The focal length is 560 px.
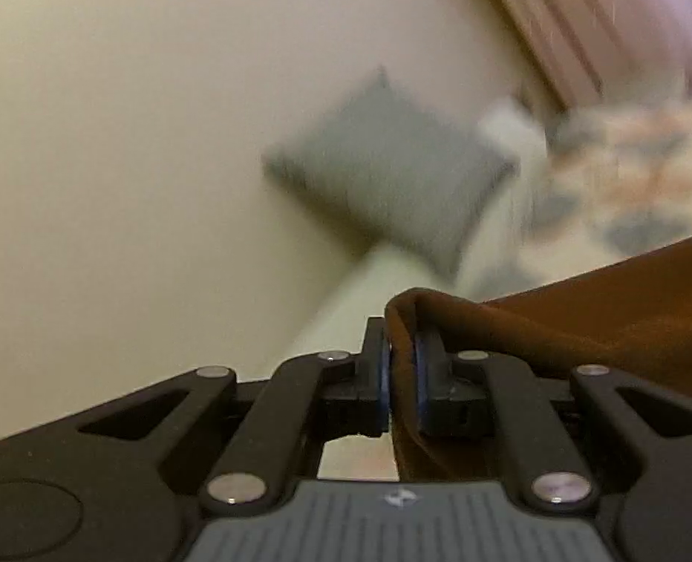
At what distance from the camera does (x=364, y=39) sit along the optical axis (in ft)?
4.313

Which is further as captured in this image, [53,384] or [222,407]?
[53,384]

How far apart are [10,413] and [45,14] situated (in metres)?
0.690

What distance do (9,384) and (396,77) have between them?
1143 mm

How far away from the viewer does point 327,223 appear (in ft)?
3.793

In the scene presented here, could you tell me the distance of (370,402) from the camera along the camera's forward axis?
103 millimetres

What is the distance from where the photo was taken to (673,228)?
77.1 cm

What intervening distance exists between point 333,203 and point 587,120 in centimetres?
63.0

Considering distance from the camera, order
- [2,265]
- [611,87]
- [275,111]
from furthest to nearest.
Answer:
[611,87], [275,111], [2,265]

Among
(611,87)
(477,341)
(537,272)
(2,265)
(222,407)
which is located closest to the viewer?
(222,407)

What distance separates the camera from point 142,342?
877mm

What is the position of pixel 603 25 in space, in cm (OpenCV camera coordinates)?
(87.4, -85.6, 159.0)

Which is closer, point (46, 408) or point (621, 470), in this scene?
point (621, 470)

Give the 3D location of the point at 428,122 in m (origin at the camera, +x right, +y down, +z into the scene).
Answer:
(0.179, -0.346, 1.164)

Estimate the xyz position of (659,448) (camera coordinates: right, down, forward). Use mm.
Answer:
(42, 25, 65)

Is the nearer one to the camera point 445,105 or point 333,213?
point 333,213

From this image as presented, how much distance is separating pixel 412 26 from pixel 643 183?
0.859 meters

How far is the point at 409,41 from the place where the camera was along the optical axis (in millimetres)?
1423

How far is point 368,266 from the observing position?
1.057 meters

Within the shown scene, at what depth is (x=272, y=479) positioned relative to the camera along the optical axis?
68 millimetres

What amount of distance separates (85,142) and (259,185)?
1.169ft

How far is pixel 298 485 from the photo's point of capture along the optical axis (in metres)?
0.069

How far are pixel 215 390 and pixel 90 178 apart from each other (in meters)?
0.897
